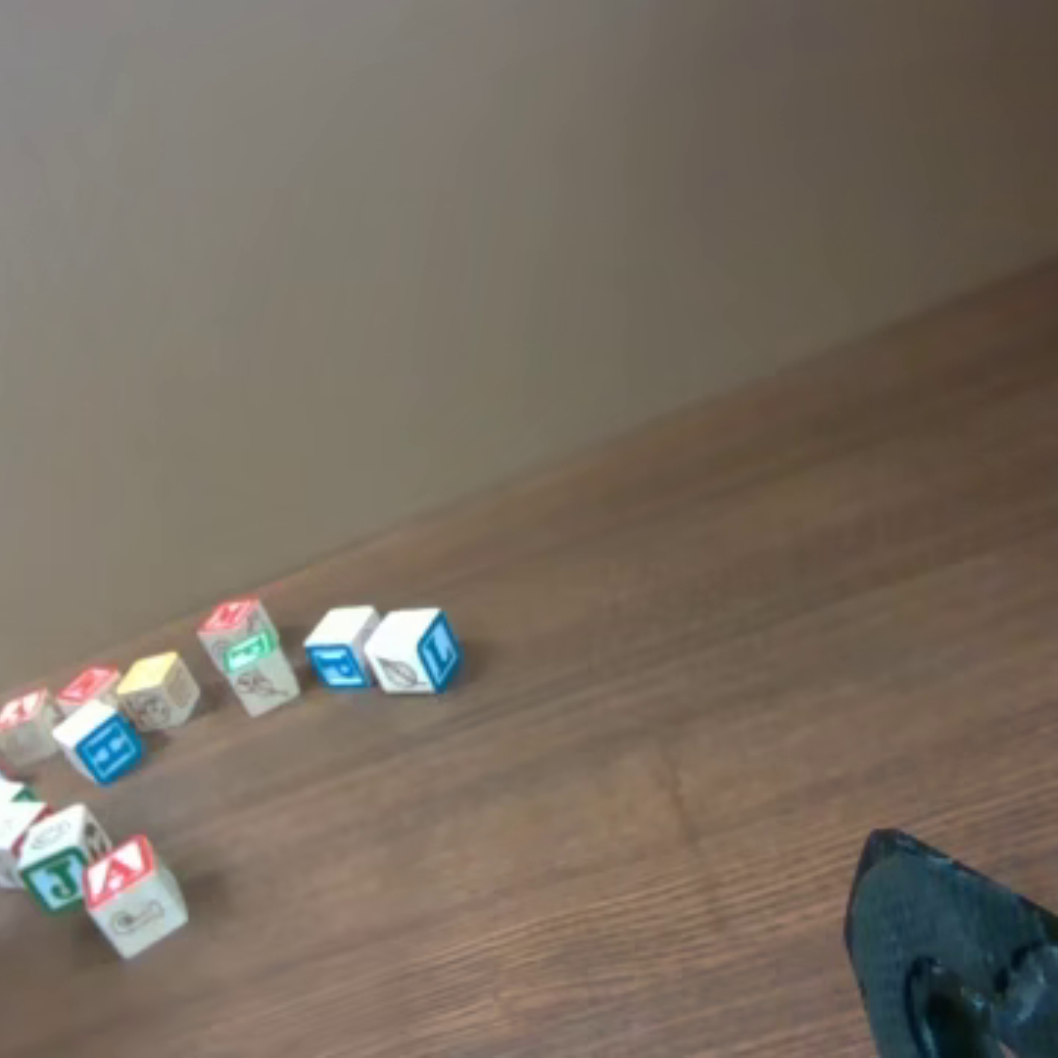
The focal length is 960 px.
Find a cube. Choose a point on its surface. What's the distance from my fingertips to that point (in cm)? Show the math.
Where the fingertips would meet: pixel (388, 876), depth ≈ 9.5 cm
Cube: pixel (136, 897), depth ≈ 37.3 cm
Forward = object depth - fingertip depth = 37.3 - 9.5 = 27.8 cm
Right of the fingertips ≈ -9.9 cm
Down from the fingertips ≈ 11.1 cm
Straight-line distance = sqrt(forward^2 + right^2 + down^2) = sqrt(27.8^2 + (-9.9)^2 + 11.1^2) = 31.5 cm
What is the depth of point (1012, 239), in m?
0.59
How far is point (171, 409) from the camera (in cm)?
59.7
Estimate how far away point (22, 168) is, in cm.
53.1
